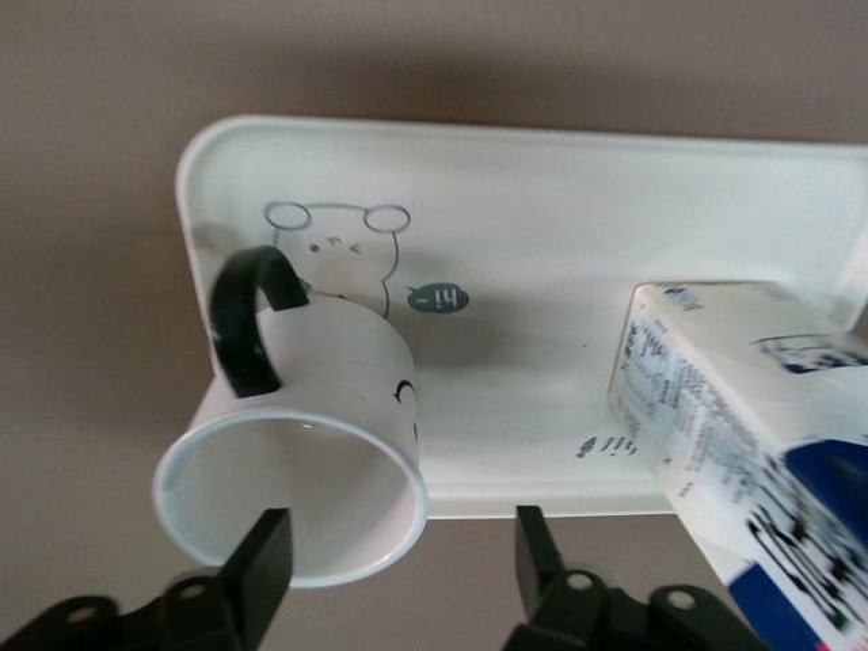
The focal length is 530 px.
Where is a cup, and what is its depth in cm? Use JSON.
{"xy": [330, 393], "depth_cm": 17.8}
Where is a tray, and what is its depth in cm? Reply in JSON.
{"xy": [505, 244], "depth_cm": 23.0}
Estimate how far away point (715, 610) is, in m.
0.100
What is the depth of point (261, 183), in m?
0.209
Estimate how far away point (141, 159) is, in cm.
20.3
